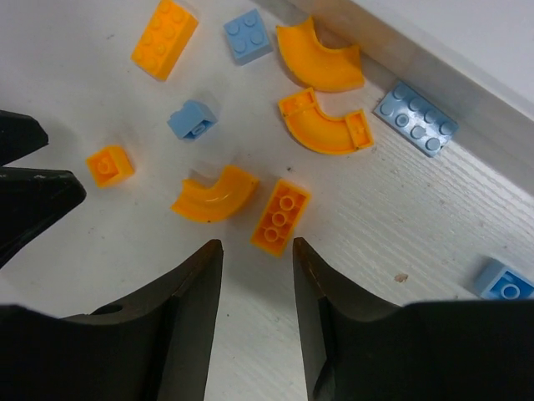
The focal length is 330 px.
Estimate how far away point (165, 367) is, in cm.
6.7
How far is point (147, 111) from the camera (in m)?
0.161
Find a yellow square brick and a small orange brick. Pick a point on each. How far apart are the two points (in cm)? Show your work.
Yellow square brick: at (171, 27), depth: about 14.4 cm
Small orange brick: at (110, 167), depth: about 15.9 cm
Offset in the image plane: about 6.9 cm
Depth offset = 15.9 - 14.4 = 1.5 cm
Straight-line distance = sqrt(offset in the image plane^2 + depth offset^2) = sqrt(6.9^2 + 1.5^2) = 7.1 cm
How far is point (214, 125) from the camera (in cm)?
15.6
